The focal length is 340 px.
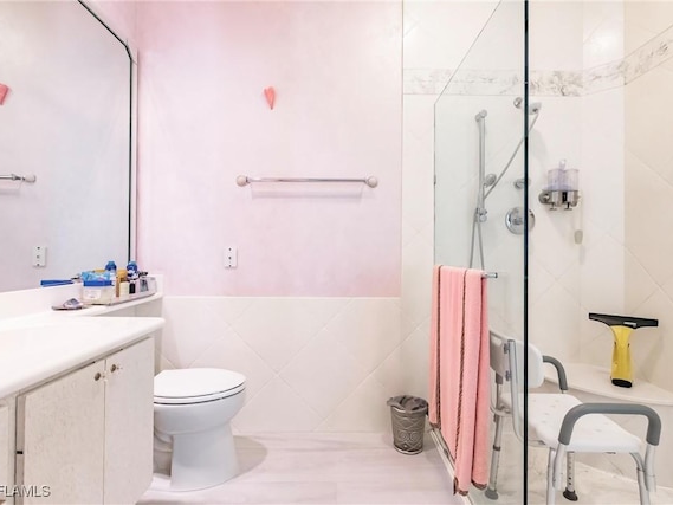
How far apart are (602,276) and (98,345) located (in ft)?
7.44

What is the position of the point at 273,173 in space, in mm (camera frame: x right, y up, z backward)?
(-341, 434, -1895)

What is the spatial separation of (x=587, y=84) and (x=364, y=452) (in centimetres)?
231

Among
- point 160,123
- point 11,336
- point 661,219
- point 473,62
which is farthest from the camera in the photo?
point 160,123

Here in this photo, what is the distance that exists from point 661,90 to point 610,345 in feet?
4.28

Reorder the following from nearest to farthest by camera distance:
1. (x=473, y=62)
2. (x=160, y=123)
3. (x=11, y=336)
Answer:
(x=11, y=336) < (x=473, y=62) < (x=160, y=123)

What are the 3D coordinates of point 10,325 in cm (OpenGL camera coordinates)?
(-98, -22, -107)

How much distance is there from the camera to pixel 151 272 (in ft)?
6.30

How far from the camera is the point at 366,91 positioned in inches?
74.0

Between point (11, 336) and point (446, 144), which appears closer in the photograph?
point (11, 336)

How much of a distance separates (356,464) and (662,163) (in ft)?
6.73

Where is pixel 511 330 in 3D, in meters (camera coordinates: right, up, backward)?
(0.52, -0.23, -1.00)

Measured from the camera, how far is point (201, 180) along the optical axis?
1.91 metres

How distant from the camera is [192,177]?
1.91m

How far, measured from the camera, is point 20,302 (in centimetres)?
123

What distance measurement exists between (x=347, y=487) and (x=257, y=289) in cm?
103

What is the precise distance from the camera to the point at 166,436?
155cm

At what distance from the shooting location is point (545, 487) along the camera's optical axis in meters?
1.21

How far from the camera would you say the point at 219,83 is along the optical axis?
1.90m

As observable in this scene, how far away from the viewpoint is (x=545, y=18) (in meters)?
1.92

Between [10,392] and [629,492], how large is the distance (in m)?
2.10

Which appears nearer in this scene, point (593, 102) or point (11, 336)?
point (11, 336)
